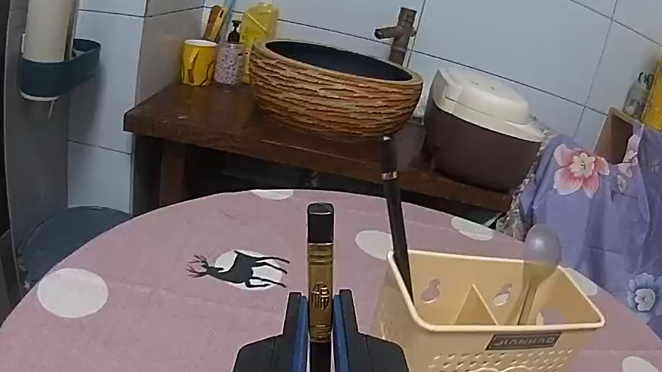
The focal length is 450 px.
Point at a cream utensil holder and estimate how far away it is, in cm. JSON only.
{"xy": [456, 331], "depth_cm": 21.7}
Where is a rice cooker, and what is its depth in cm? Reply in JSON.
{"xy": [485, 138], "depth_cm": 78.7}
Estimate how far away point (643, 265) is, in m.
0.917
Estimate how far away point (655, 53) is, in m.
1.140
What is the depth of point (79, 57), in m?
0.692
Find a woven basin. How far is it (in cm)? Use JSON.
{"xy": [321, 88], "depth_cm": 82.4}
